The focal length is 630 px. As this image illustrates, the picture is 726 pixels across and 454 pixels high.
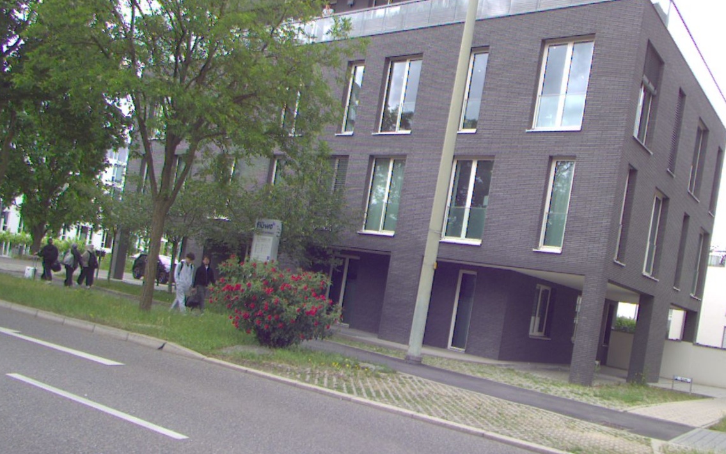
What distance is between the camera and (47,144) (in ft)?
137

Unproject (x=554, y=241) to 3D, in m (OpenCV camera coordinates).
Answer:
(5.60, 0.38, 17.99)

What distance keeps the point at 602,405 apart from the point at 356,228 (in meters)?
12.4

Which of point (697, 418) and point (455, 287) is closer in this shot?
point (697, 418)

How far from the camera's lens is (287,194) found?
71.5 feet

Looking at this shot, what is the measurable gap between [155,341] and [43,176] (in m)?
34.8

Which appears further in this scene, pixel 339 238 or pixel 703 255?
pixel 703 255

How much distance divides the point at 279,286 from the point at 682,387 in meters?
16.0

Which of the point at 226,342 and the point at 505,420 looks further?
the point at 226,342

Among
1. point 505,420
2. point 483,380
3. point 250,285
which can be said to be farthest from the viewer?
point 483,380

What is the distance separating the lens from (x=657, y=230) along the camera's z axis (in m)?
20.5

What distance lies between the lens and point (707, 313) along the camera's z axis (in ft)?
124

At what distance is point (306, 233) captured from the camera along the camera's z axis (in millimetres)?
19972

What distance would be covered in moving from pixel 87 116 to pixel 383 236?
9.60 meters

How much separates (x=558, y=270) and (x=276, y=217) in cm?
878

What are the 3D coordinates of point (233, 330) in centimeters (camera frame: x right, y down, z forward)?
(-267, 210, 1345)

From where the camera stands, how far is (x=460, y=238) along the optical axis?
20.2 meters

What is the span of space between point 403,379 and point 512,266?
8.22 metres

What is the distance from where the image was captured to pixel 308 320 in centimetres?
1184

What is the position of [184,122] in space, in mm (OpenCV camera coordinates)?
(-3937, -2203, 15092)

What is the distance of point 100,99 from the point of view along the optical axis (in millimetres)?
15762

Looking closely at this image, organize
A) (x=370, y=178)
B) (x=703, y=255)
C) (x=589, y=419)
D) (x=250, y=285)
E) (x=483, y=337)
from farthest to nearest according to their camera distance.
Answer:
1. (x=703, y=255)
2. (x=370, y=178)
3. (x=483, y=337)
4. (x=250, y=285)
5. (x=589, y=419)

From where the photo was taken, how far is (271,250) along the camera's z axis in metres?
19.5
